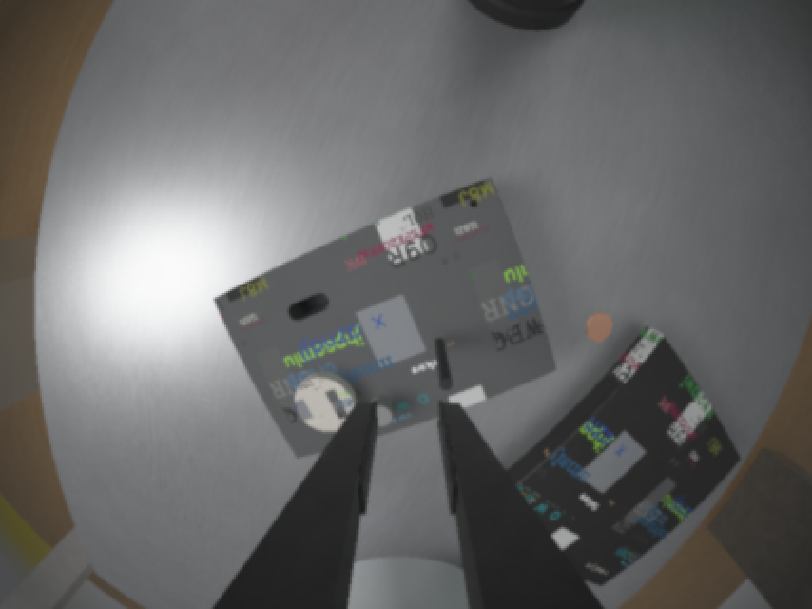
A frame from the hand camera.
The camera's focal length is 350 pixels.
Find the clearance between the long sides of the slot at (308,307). 1 centimetre
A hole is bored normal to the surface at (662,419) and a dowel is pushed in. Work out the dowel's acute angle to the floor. 90 degrees
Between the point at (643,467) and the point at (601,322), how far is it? 13 centimetres
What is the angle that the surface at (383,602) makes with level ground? 87 degrees
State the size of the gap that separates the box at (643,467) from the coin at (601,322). 2 centimetres
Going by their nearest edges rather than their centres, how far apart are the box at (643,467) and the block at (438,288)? 5 centimetres
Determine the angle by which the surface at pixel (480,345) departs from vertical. 90 degrees
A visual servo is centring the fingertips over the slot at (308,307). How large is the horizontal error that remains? 6 centimetres
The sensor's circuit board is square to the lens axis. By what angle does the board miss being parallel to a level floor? 13 degrees
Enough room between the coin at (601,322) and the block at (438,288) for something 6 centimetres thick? No
